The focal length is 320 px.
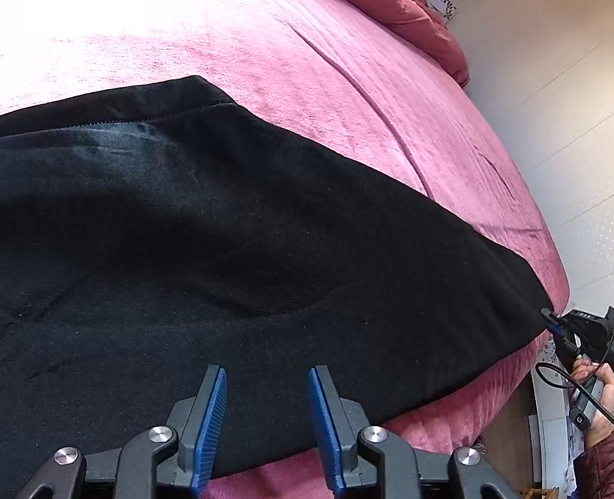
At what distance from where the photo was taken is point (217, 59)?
11.66 inches

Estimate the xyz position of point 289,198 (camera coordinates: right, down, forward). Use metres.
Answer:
(-0.012, -0.038, 0.240)

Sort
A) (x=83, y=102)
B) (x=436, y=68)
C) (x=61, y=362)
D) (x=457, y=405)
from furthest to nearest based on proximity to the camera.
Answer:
(x=436, y=68), (x=457, y=405), (x=83, y=102), (x=61, y=362)

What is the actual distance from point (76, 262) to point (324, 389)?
14.2 cm

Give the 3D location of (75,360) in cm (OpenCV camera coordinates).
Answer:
(-11.1, 5.2, 11.9)

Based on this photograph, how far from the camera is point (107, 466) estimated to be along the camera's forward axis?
5.5 centimetres

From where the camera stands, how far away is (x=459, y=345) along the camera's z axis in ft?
0.919

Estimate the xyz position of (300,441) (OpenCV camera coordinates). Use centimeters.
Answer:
(-0.1, 10.6, 15.7)

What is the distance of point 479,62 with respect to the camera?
1792 millimetres

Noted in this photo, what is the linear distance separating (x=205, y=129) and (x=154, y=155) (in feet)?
0.164

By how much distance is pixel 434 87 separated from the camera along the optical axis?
0.831m

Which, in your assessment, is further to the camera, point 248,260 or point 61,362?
point 248,260

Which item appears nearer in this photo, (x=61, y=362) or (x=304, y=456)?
(x=61, y=362)

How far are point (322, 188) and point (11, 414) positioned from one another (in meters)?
0.259

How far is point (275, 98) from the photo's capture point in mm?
311

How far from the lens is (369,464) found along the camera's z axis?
6.7cm

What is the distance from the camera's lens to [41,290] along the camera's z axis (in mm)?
123

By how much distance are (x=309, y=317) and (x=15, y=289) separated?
17.9 centimetres

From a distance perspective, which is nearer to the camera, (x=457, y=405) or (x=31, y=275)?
(x=31, y=275)

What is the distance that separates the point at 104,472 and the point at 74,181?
0.528 feet

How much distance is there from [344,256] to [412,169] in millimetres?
232

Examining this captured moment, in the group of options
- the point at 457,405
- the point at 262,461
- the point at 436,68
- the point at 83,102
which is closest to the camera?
the point at 262,461

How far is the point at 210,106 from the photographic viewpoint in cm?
23.3
